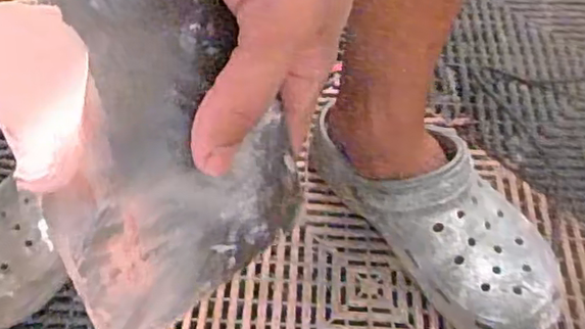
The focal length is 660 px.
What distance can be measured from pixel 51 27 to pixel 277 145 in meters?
0.101

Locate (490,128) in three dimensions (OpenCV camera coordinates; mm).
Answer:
(212, -39, 714)

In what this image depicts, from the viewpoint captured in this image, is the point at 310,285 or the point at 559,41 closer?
the point at 310,285

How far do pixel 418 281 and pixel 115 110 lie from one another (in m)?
0.406

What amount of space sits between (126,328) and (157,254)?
33 mm

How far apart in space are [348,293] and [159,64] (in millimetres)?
408

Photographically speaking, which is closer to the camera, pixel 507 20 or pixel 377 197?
pixel 377 197

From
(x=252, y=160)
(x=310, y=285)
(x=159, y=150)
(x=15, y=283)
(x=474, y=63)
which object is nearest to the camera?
(x=159, y=150)

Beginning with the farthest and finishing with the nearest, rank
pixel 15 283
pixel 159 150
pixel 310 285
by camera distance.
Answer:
pixel 310 285 → pixel 15 283 → pixel 159 150

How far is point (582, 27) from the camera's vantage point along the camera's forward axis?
798 mm

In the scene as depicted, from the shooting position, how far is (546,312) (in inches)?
20.80

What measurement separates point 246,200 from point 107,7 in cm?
9.8

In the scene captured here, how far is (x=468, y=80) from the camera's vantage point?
0.757 meters

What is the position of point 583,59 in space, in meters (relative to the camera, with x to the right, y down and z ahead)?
(0.335, -0.121, 0.772)

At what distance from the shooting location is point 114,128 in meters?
0.227

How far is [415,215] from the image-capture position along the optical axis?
564mm

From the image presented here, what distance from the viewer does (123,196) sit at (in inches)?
9.36

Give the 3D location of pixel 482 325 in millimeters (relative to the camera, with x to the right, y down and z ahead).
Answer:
(151, 128, 532)

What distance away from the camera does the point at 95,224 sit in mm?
235

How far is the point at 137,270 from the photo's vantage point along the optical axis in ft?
0.824

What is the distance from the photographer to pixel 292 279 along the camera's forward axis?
602 millimetres

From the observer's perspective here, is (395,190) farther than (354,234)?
No

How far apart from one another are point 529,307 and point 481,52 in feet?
1.158
